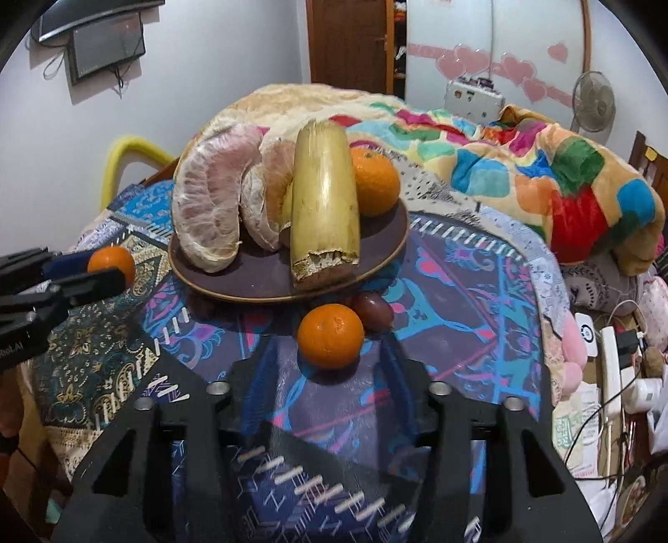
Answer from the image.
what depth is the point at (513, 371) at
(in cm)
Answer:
11.4 centimetres
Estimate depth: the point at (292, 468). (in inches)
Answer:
3.6 inches
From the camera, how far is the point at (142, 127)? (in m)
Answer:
0.905 metres
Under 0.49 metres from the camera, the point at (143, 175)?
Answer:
No
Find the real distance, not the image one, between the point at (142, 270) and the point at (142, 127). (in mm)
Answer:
1304 millimetres
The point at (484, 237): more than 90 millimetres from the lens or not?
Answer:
Yes
